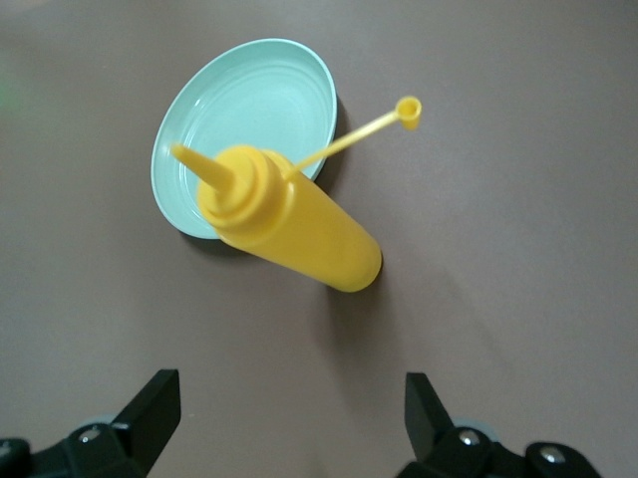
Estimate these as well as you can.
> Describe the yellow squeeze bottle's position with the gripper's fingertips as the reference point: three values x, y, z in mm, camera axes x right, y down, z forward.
(-13, -74, -6)
